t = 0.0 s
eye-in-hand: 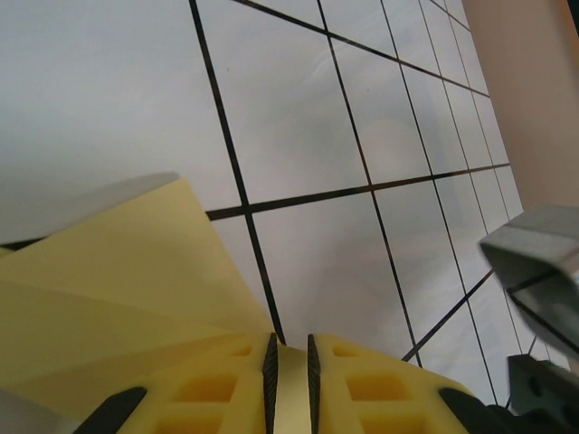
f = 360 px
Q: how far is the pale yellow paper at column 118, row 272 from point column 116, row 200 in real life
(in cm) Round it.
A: 2cm
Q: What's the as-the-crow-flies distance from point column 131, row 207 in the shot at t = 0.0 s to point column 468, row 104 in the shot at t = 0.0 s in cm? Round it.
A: 42cm
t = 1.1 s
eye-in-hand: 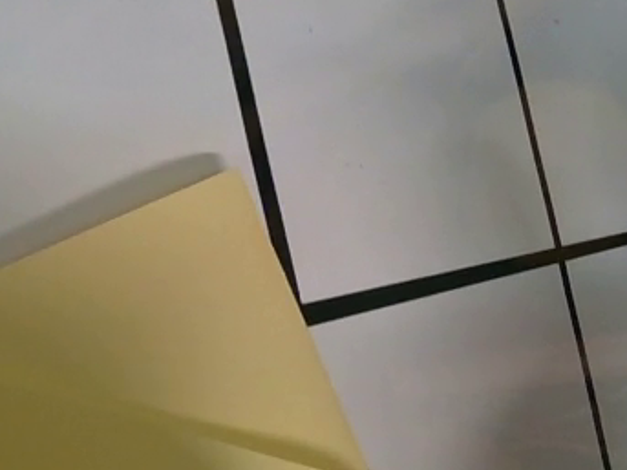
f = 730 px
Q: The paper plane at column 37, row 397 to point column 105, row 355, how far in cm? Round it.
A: 1cm
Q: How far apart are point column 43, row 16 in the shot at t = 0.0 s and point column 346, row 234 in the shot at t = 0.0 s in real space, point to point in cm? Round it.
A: 15cm
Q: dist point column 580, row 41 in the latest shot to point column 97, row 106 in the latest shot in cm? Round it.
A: 18cm
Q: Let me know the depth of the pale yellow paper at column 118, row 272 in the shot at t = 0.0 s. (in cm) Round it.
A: 10cm
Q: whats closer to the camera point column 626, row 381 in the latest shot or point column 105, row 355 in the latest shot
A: Point column 105, row 355 in the latest shot
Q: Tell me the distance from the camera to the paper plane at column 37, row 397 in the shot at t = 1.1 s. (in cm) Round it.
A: 9cm
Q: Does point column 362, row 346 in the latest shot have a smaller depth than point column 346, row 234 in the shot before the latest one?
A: Yes
